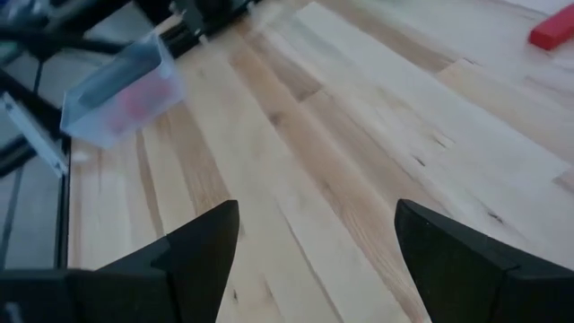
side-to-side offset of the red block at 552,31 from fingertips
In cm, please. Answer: Right by 24.2 cm.
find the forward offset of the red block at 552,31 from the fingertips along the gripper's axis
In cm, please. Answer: 21.1 cm.
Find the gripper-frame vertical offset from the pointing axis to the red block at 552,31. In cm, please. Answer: Up by 7.7 cm.
